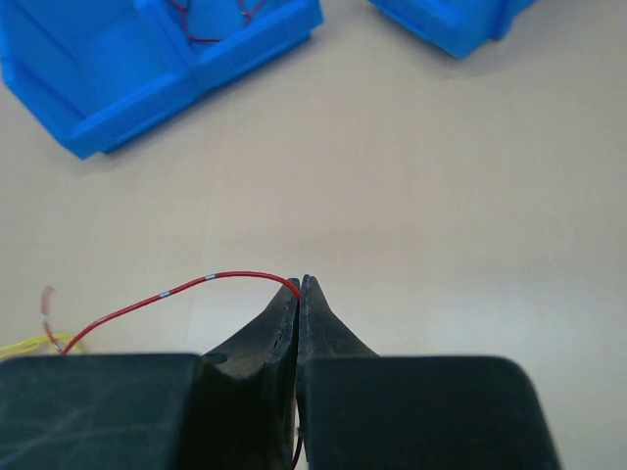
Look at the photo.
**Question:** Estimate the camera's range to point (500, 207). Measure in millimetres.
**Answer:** The camera sees point (500, 207) at a depth of 330 millimeters.

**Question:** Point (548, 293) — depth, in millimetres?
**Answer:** Seen from the camera, point (548, 293) lies at a depth of 297 millimeters.

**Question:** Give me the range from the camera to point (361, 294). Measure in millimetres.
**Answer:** Looking through the camera, point (361, 294) is about 327 millimeters away.

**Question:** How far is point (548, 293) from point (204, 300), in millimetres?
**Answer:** Point (548, 293) and point (204, 300) are 289 millimeters apart.

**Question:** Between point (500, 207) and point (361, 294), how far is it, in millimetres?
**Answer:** The vector from point (361, 294) to point (500, 207) has a length of 141 millimeters.

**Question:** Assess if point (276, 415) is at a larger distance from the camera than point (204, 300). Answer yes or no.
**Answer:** No.

